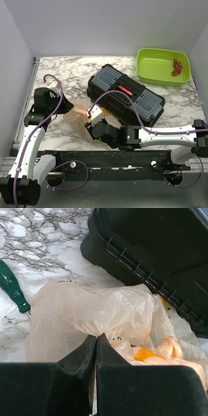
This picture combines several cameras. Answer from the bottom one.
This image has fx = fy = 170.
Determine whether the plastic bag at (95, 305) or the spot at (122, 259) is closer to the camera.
It's the plastic bag at (95, 305).
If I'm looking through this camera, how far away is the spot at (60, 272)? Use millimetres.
Approximately 312 millimetres.
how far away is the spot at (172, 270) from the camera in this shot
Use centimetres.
I'd estimate 24.9 centimetres.
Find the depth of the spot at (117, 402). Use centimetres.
The depth is 2.9 centimetres.
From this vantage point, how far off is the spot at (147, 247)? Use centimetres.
Its depth is about 22.8 centimetres.
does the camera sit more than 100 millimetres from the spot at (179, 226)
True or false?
True
